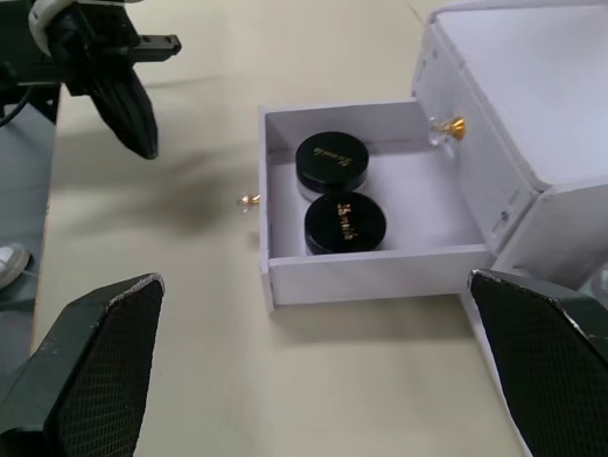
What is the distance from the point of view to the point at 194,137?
401mm

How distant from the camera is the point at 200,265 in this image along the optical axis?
0.323 metres

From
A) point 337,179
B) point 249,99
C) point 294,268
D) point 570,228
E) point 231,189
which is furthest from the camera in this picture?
point 249,99

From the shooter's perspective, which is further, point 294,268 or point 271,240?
point 271,240

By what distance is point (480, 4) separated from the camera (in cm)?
30.4

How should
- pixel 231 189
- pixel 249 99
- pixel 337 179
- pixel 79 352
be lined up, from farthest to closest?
pixel 249 99
pixel 231 189
pixel 337 179
pixel 79 352

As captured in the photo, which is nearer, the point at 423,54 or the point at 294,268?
the point at 294,268

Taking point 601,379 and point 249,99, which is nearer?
point 601,379

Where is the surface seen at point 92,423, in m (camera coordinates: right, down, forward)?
(-0.030, 0.028, 0.063)

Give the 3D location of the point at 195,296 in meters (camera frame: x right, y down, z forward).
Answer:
(-0.074, 0.046, 0.308)

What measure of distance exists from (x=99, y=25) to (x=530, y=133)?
0.880 feet

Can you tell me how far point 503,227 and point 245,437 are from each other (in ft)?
0.593

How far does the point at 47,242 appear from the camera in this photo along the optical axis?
13.13 inches

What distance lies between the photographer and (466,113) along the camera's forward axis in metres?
0.270

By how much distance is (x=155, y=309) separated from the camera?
0.322ft

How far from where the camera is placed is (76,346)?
64mm

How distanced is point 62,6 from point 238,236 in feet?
0.618

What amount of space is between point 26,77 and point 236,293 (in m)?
0.201

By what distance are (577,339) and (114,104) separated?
0.300 meters

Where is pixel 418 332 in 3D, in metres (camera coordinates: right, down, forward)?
(0.073, 0.066, 0.296)

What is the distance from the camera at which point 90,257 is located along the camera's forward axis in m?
0.325

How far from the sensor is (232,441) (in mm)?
254

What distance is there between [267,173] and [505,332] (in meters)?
0.264
